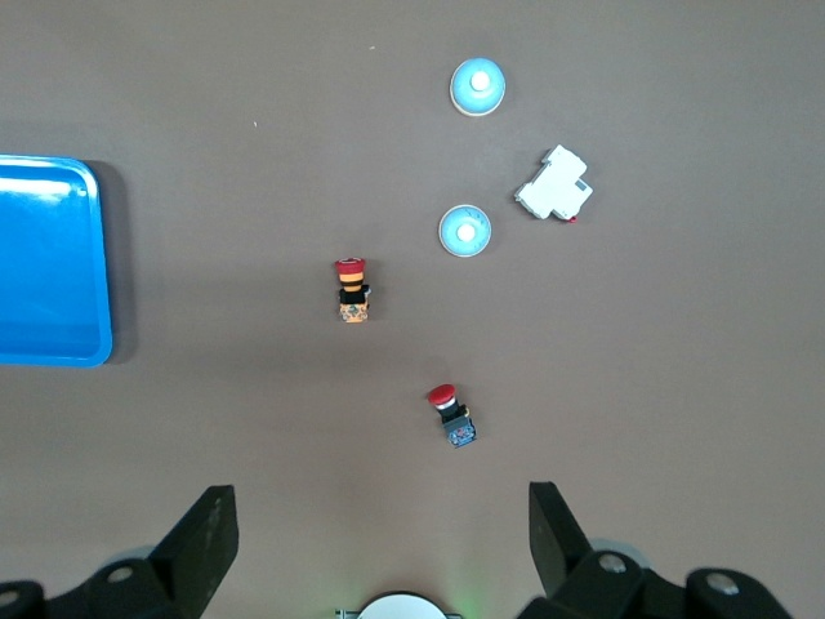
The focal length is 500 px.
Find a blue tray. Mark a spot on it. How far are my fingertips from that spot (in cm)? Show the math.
Where the fingertips would meet: pixel (382, 493), depth ≈ 16.4 cm
Blue tray: pixel (56, 323), depth ≈ 66.2 cm
Forward = object depth − fingertip depth = 66.2 − 16.4 = 49.8 cm
Right of the fingertips ≈ -47.1 cm
Down from the fingertips ≈ -4.4 cm
Straight-line distance = √(forward² + right² + down²) = √(49.8² + (-47.1)² + (-4.4)²) = 68.7 cm
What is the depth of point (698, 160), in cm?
60.2
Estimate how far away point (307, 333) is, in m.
0.66
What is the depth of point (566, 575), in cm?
11.4
